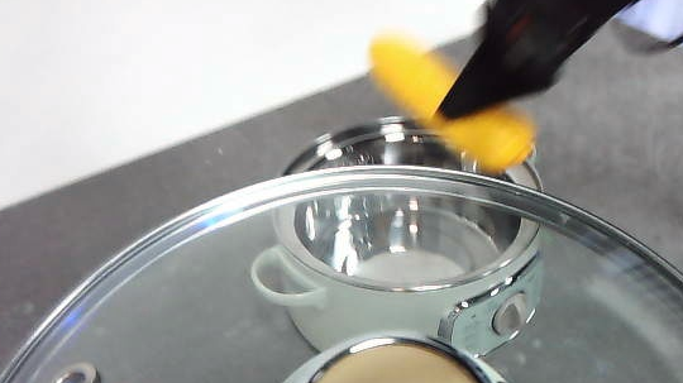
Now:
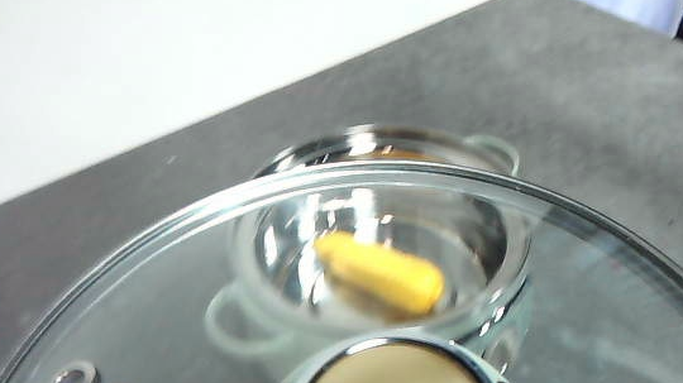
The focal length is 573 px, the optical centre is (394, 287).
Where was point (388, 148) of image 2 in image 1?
[416, 138]
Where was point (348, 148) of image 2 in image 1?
[381, 136]
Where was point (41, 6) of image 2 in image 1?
[112, 7]
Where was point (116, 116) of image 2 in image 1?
[172, 110]
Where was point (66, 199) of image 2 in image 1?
[124, 183]
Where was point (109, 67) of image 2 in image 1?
[168, 65]
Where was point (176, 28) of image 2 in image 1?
[229, 31]
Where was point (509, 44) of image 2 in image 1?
hidden
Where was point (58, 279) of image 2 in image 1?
[116, 252]
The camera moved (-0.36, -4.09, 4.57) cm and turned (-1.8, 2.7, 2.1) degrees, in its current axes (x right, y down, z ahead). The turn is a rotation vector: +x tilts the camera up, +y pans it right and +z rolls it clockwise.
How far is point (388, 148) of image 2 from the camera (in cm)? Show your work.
Same point in image 1: (416, 138)
Lens distortion: small
Without the rotation = (416, 138) rotated by (1.8, -2.7, -2.1) degrees = (383, 118)
Parallax in y = 118 - 148 = -30 px
Pixels from centre = 118 - 287 = -169 px
Depth = (focal length × move down - pixels from centre × move ahead) / parallax = (573 × (-4.09) - (-169) × 4.57) / (-30) = (-2343.57 - (-772.33)) / (-30) = -1571.24 / (-30) = 52.4 cm
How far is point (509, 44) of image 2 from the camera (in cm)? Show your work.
Same point in image 1: hidden, so can't triangulate
Estimated depth ≈ 92.1 cm
